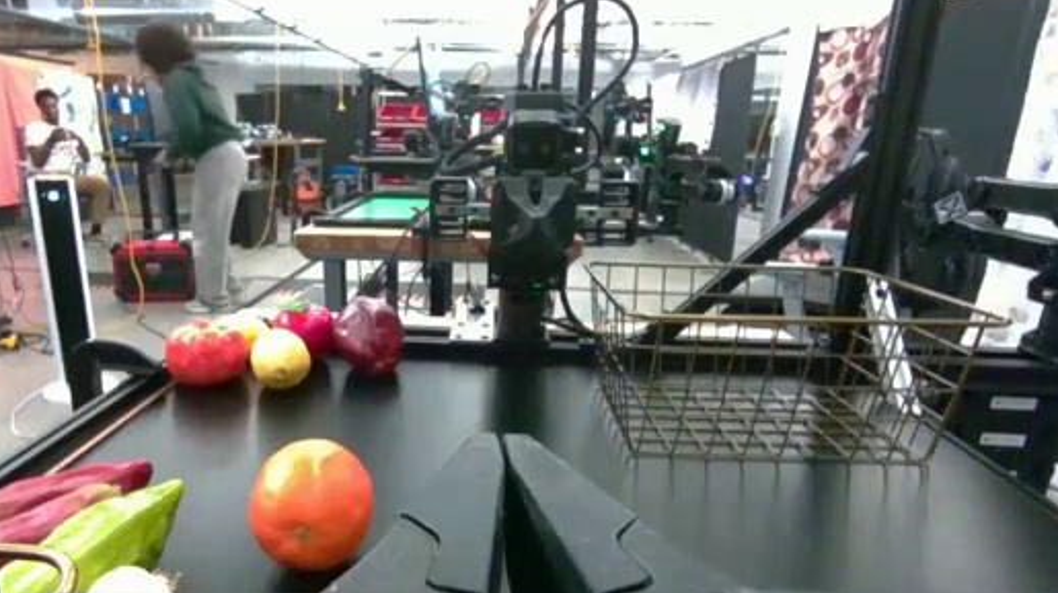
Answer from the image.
### If a divider is placed between the green pepper at column 109, row 538 and the yellow fruit at column 280, row 356, on which side of it in the image does the green pepper at column 109, row 538 end up, left or right?
Left

### Once the image is turned upside down by a half-turn rotation, is the yellow fruit at column 280, row 356 on the right or left of the green pepper at column 109, row 538?
Left

### Does the green pepper at column 109, row 538 fail to be farther from the lens than the yellow fruit at column 280, row 356?
Yes

